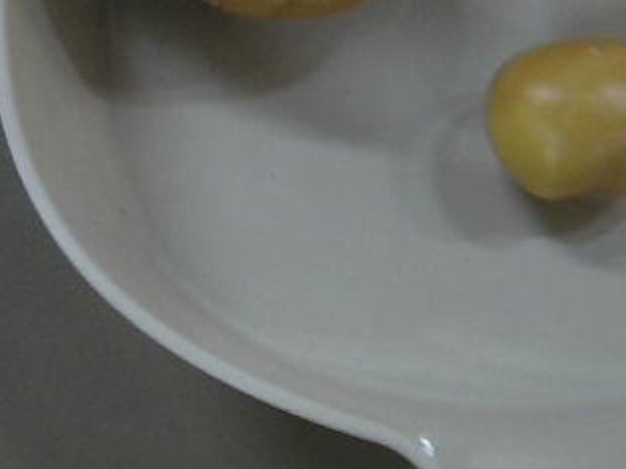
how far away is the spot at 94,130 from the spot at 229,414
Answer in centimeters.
7.2 cm.
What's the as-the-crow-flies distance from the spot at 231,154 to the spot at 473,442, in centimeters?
9.3 cm.
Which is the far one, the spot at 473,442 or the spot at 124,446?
The spot at 124,446.
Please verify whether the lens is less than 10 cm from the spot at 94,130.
No.
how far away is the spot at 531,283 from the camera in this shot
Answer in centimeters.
21.7 cm.
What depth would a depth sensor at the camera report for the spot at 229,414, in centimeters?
21.6 cm.
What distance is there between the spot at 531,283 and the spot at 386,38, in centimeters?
6.9 cm.
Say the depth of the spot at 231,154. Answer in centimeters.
22.2 cm.
